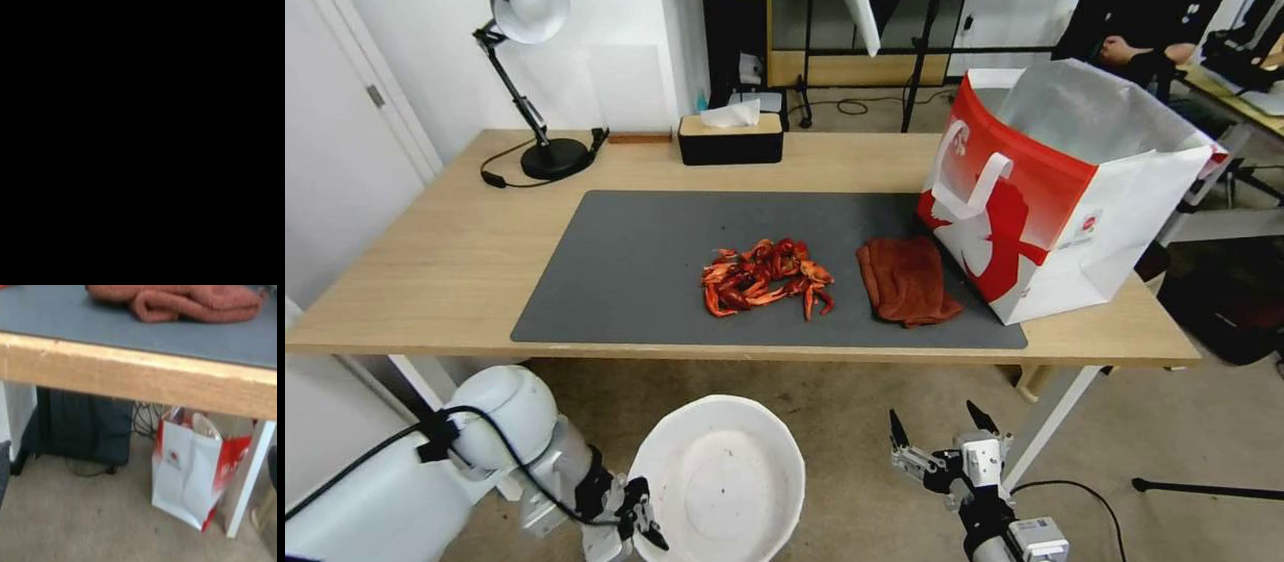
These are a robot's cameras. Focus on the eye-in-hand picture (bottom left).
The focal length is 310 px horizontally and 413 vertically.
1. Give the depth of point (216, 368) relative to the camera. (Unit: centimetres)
Its depth is about 21.7 cm.
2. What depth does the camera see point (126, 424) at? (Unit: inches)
Approximately 49.7 in.
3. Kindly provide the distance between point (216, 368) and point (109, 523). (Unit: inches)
About 35.4 in.
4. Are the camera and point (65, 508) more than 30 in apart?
Yes
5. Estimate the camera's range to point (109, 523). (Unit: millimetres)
The camera is 1054 mm from point (109, 523).
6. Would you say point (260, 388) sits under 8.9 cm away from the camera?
No
